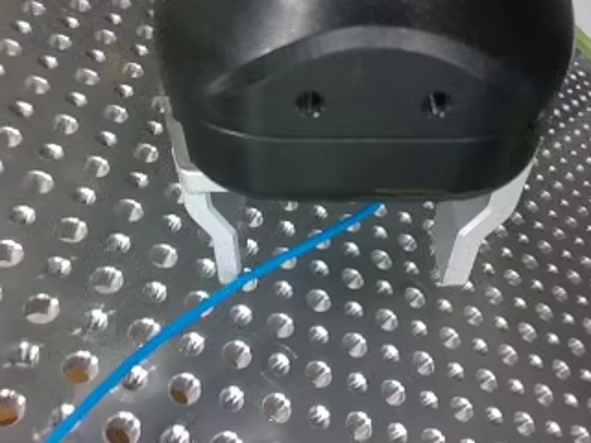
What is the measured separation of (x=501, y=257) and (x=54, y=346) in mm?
198

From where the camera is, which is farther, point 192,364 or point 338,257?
point 338,257

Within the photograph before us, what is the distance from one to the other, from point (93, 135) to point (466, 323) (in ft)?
0.523

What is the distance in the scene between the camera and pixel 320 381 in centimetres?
18.0

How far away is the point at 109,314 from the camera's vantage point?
16.2 cm

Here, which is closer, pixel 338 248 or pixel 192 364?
pixel 192 364

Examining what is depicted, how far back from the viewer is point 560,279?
0.273 m

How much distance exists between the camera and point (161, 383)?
0.514 ft

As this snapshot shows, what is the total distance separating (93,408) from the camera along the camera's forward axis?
5.70 inches

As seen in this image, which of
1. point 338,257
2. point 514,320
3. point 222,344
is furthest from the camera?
point 514,320

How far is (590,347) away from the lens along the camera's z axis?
0.251 metres

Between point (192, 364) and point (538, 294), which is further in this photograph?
point (538, 294)

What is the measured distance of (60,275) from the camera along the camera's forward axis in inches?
6.42

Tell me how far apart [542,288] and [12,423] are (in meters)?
0.224

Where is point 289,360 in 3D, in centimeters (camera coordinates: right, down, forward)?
(-0.2, 4.5, 17.9)

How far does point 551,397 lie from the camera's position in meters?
0.222

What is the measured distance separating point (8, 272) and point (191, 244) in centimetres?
5.6

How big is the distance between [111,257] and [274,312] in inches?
2.17

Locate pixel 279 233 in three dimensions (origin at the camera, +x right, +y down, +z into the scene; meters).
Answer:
(-0.006, 0.005, 0.211)

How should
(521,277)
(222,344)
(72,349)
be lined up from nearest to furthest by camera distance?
(72,349) < (222,344) < (521,277)

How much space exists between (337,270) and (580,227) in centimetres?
17.6

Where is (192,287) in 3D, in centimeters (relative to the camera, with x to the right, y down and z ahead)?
(-3.3, 2.1, 18.0)

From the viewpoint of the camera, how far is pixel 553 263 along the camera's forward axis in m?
0.280
